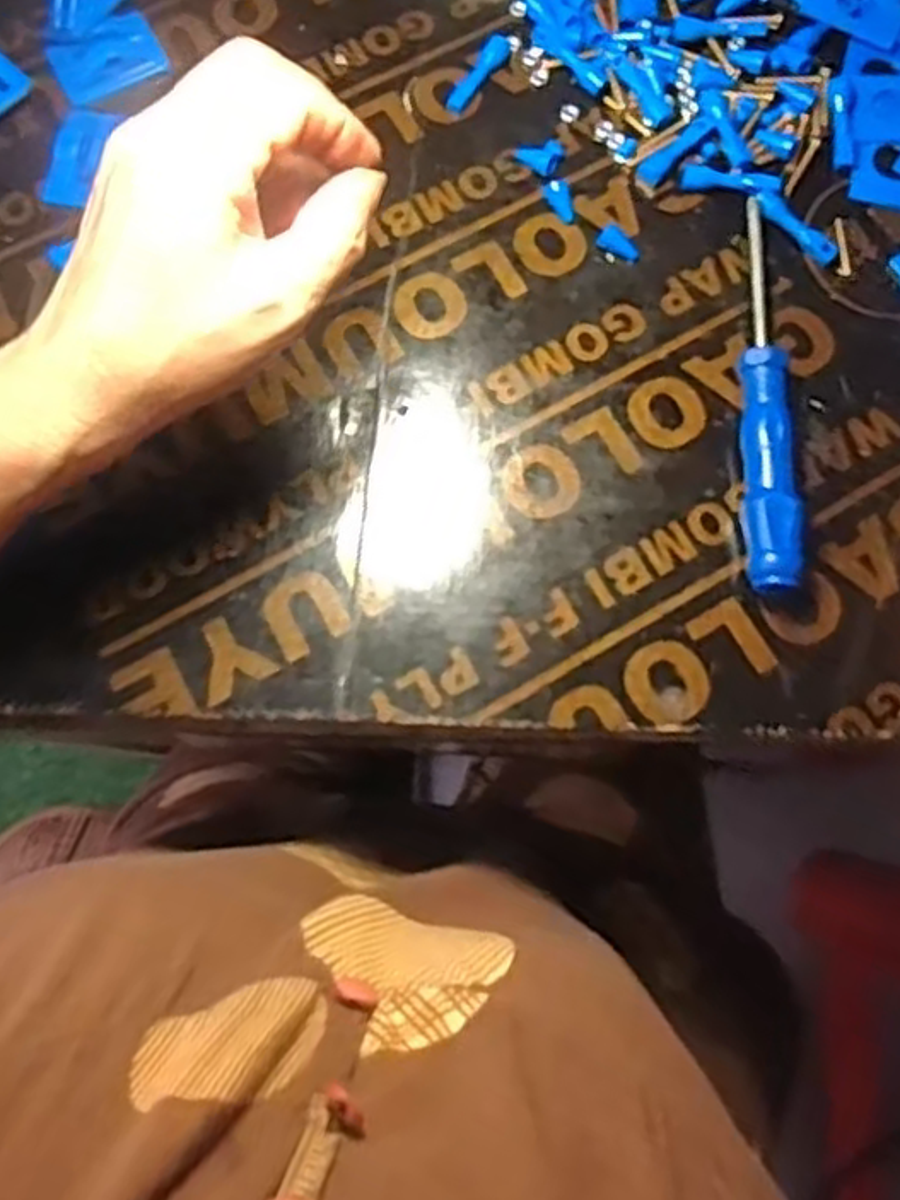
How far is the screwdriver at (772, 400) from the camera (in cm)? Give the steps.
Edge pixels: (759, 202), (772, 601)
Physical span across the line of sight ~ 14.4 cm
Span in the image = sqrt((772 - 759)**2 + (601 - 202)**2) = 399 px
Focal length ~ 1060 px
Depth = focal length * physical span / span in the image = 1060 * 14.4 / 399 = 38.3 cm
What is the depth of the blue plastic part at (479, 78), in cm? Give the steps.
Edge pixels: (509, 35), (451, 114)
Physical span across the line of sight ~ 4.1 cm
Span in the image = sqrt((509 - 451)**2 + (114 - 35)**2) = 98 px
Depth = focal length * physical span / span in the image = 1060 * 4.1 / 98 = 44.3 cm
